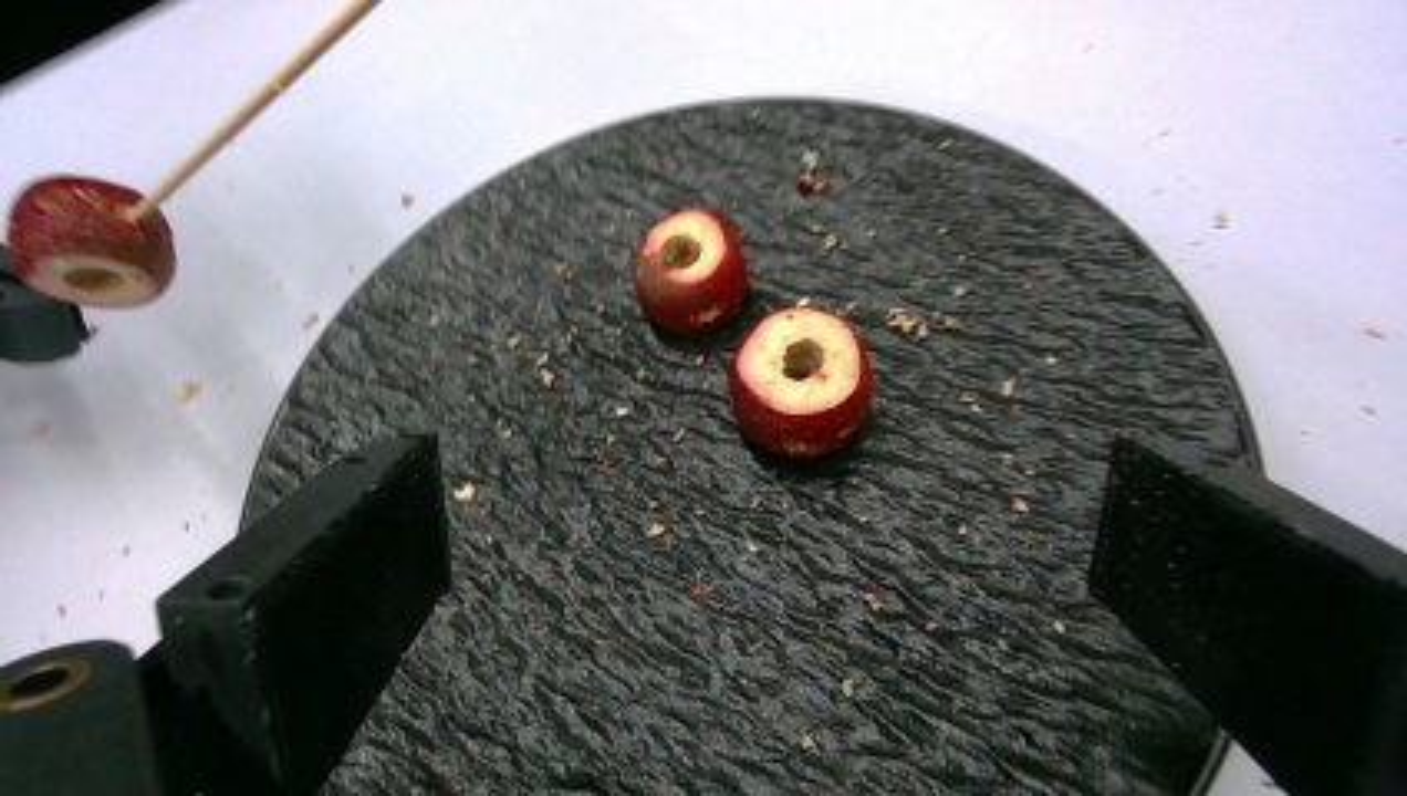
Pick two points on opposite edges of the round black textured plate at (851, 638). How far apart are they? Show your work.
Real span: about 20.6 cm
Edges: (267, 447), (1249, 447)
Span in the image = 1249 - 267 = 982 px
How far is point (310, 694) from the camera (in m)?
0.063
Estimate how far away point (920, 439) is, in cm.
15.4
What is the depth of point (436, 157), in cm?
26.2
